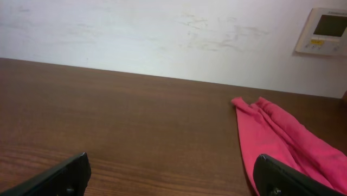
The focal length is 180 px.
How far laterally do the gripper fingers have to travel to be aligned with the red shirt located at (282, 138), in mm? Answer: 236 millimeters right
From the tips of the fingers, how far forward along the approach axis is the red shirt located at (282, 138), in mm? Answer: approximately 233 millimeters
